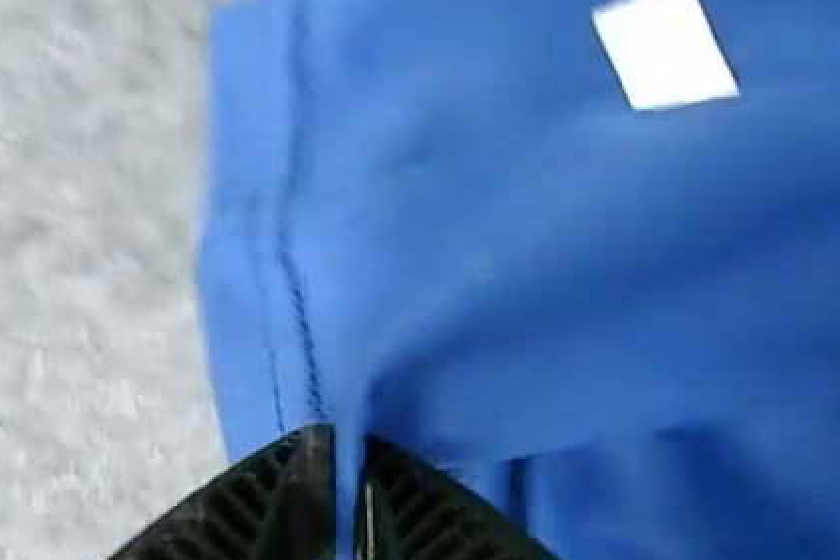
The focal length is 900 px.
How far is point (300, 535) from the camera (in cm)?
12.1
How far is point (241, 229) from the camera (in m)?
0.169
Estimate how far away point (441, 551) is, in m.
0.103
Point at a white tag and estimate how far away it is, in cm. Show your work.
Pixel: (664, 44)
Opposite edges: (616, 74), (712, 31)
Apparent size = √((712 - 616)² + (74 - 31)²) = 105 px
True size ≈ 1.7 cm
Depth = focal length × true size / apparent size = 900 × 1.7 / 105 = 14.6 cm
